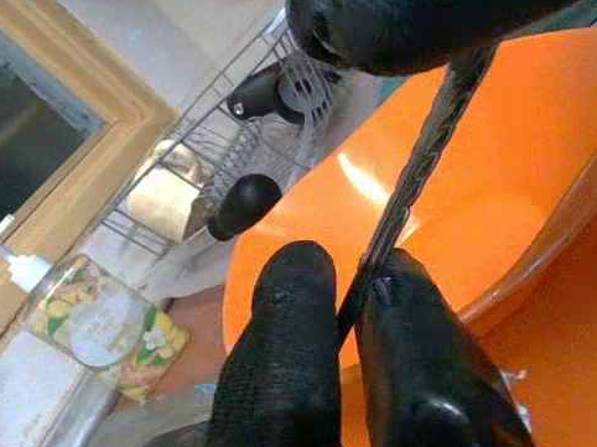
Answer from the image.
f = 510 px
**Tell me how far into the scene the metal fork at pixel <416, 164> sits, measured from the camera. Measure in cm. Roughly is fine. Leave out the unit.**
8

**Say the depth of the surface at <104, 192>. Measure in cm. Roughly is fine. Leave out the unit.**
63

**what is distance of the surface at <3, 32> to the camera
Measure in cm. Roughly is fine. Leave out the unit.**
68

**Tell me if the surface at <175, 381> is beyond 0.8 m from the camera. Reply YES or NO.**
NO.

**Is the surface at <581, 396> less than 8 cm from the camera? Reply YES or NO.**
NO.

